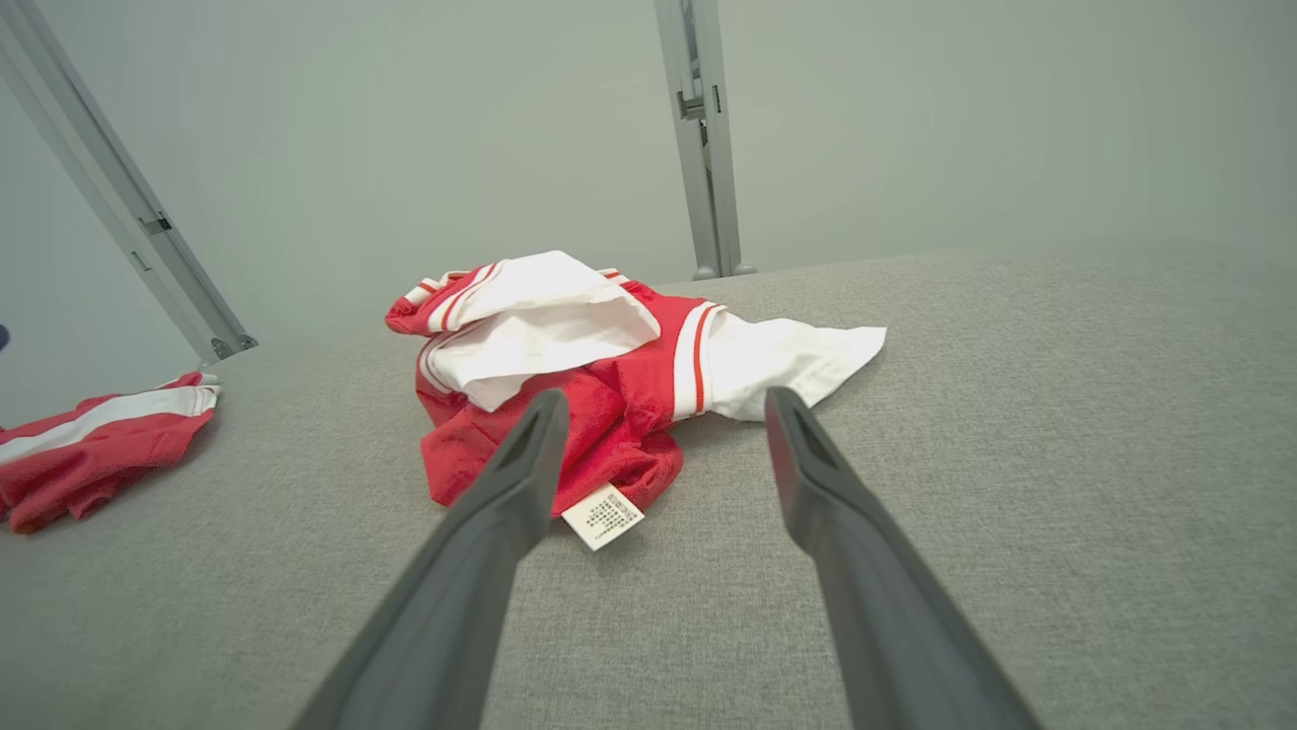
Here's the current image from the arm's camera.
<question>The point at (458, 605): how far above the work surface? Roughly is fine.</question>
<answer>0.14 metres.</answer>
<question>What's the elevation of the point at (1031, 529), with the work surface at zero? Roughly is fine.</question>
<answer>0.00 metres.</answer>
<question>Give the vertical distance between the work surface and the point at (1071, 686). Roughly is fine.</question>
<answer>0.00 metres.</answer>
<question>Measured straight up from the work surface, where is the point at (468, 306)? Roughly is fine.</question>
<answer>0.09 metres.</answer>
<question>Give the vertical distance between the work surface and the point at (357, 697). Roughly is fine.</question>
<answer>0.14 metres.</answer>
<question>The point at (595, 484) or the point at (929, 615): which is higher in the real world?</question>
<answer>The point at (929, 615).</answer>
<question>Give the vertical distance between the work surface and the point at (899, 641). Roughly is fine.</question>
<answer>0.13 metres.</answer>
